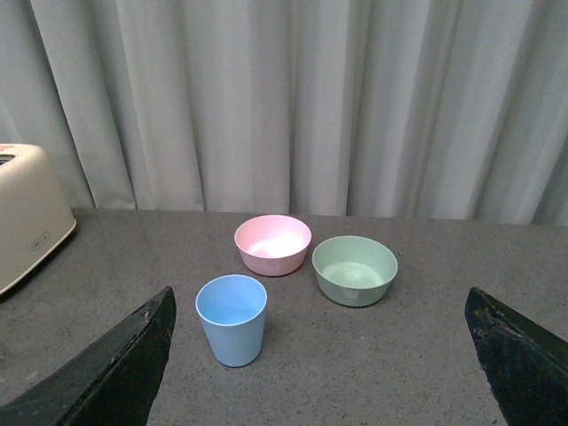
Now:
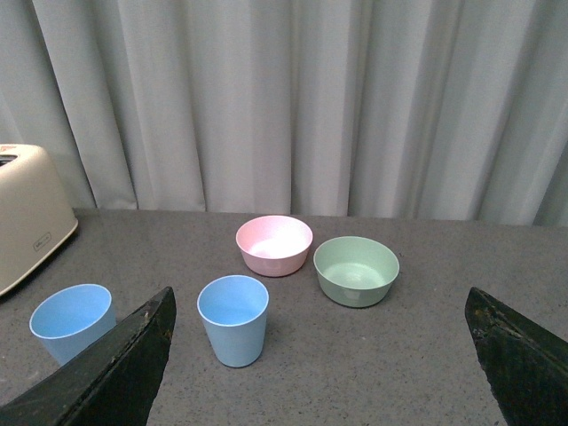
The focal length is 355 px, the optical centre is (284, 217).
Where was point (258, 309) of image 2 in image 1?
[257, 308]
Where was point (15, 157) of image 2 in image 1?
[13, 157]
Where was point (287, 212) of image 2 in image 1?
[286, 212]
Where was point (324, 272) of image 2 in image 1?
[322, 272]
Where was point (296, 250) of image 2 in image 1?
[295, 250]
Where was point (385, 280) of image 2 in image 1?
[384, 280]
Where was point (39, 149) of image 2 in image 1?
[37, 149]
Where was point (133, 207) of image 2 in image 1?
[132, 206]
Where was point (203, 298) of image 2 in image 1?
[201, 298]
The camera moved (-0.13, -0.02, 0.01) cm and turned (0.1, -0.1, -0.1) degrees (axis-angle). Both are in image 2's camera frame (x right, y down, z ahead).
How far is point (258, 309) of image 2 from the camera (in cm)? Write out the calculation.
Match in image 1: (257, 308)
Lens distortion: small
With the camera's turn undone = (257, 308) rotated by (-0.1, 0.1, 0.1) degrees = (257, 309)
Shift in x = 257 - 258 = -1 px, too small to triangulate
Depth ≈ 42.0 cm
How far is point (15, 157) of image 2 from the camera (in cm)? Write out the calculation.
Match in image 1: (13, 157)
Lens distortion: small
With the camera's turn undone = (13, 157) rotated by (-0.1, 0.1, 0.1) degrees = (14, 157)
Shift in x = 14 - 15 = -1 px, too small to triangulate
Depth ≈ 53.3 cm
